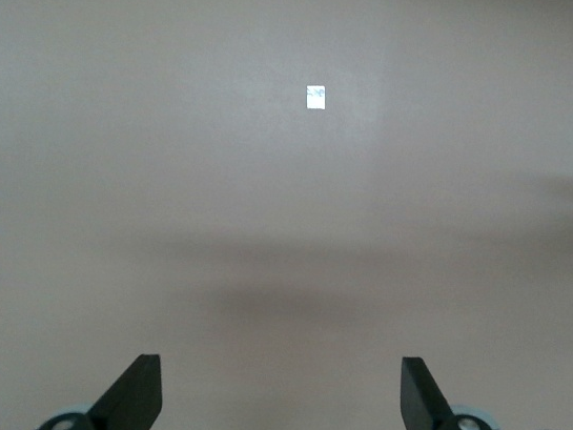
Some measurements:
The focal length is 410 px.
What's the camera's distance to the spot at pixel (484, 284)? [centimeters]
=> 58.5
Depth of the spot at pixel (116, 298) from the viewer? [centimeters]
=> 60.0
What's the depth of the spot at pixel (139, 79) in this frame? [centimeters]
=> 55.8
